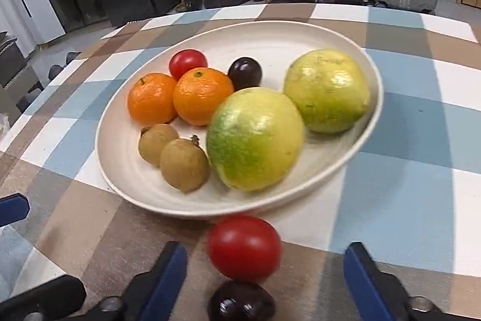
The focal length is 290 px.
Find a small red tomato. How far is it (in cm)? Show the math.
Location: (244, 244)
Endpoints: (207, 242), (281, 254)
Span in pixels = sqrt((281 - 207)^2 + (254 - 242)^2) = 75 px
Actual span: about 3.1 cm
Depth = focal length * actual span / span in pixels = 290 * 3.1 / 75 = 12.0 cm
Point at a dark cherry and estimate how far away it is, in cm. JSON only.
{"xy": [238, 308], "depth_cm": 10.1}
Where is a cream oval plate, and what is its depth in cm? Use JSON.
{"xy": [275, 45], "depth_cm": 23.9}
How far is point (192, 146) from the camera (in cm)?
15.1
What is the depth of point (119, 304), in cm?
7.1
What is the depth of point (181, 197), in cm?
16.1
